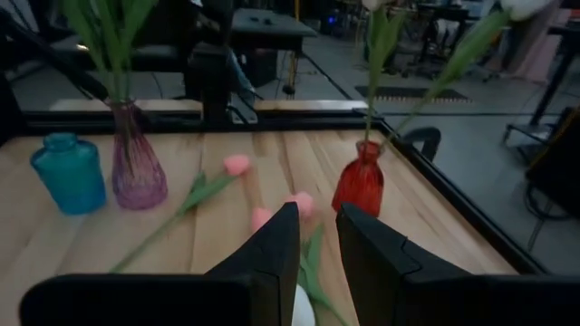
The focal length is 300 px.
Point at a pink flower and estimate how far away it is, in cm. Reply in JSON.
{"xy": [236, 162], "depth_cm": 47.4}
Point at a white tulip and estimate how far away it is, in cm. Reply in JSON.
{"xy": [303, 302], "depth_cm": 27.8}
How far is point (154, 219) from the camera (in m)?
0.384
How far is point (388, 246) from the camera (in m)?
0.070
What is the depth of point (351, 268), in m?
0.090
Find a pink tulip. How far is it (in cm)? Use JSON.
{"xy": [303, 198], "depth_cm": 41.1}
